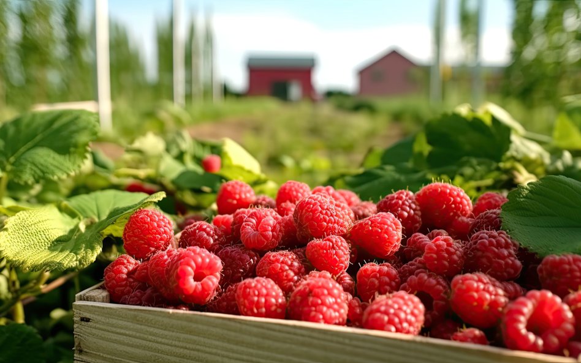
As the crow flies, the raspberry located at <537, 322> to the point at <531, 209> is 3.3 centimeters.
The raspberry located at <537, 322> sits 24.0 centimeters from the camera.
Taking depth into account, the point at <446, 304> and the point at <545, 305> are 2.8 centimeters apart.
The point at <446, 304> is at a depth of 24.1 centimeters.
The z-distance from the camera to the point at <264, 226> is 24.4 centimeters.
